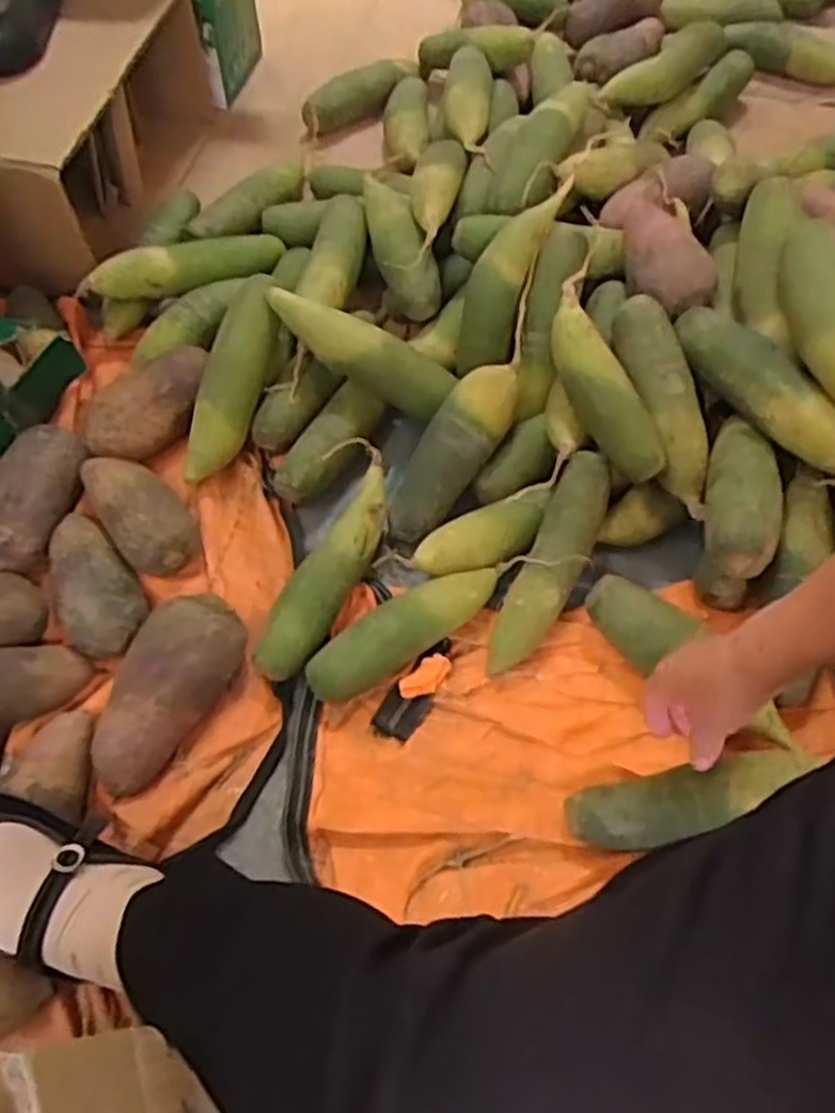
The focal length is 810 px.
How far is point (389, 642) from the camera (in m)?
0.675
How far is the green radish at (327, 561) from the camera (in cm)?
73.4
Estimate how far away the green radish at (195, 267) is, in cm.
88.4
